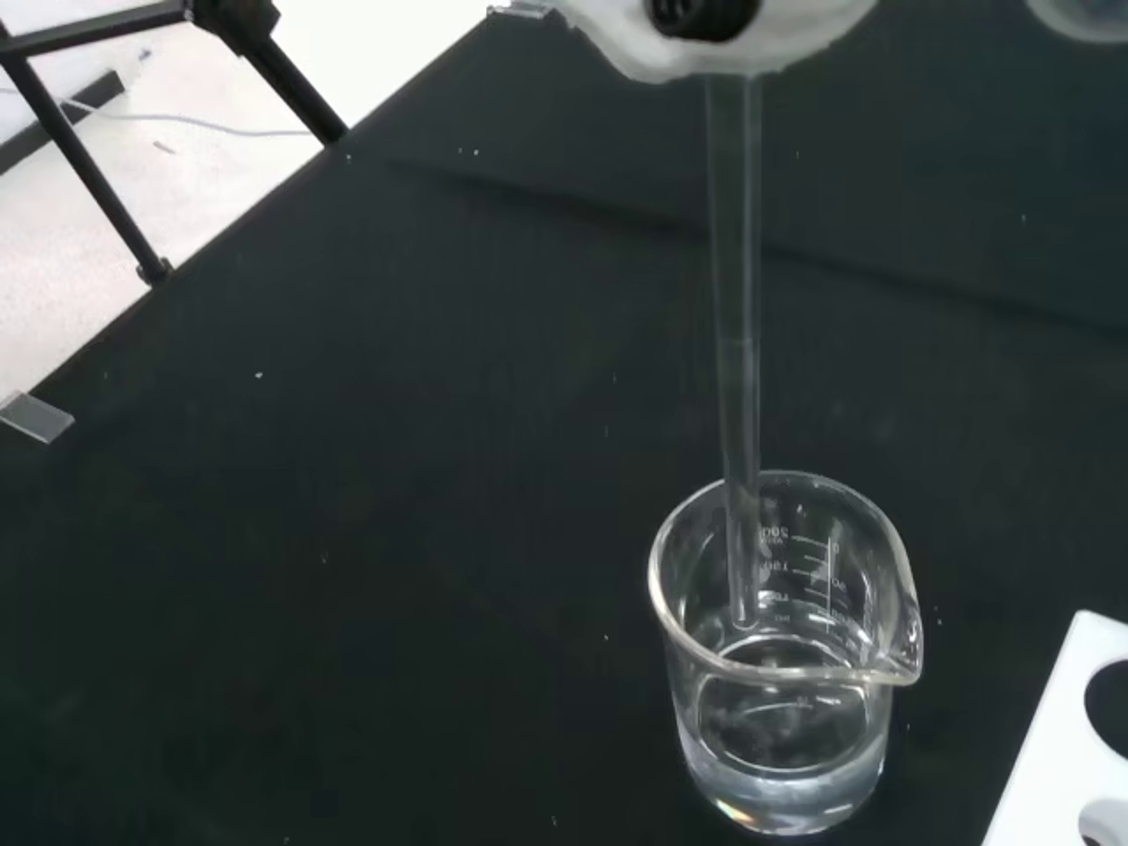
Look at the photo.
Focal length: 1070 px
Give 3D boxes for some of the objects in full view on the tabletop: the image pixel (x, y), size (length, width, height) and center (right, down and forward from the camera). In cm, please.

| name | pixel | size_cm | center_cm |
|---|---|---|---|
| clear glass beaker | [783, 719] | [6.5, 6.4, 9.7] | [6.3, 7.1, 31.6] |

